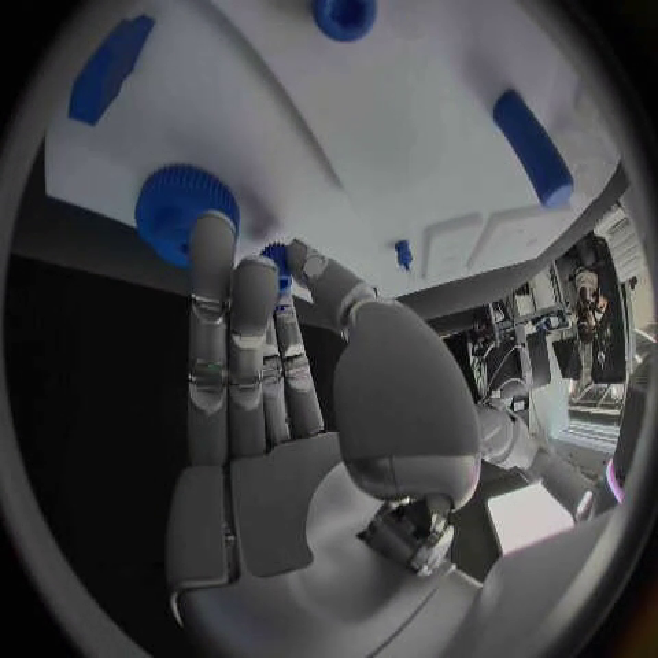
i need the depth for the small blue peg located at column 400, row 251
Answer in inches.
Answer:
~5.8 in
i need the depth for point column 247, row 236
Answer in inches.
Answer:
~4.7 in
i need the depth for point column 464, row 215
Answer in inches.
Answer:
~4.5 in
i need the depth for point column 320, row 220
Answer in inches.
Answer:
~4.6 in
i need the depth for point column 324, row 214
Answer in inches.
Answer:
~4.4 in
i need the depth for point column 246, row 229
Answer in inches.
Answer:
~4.4 in
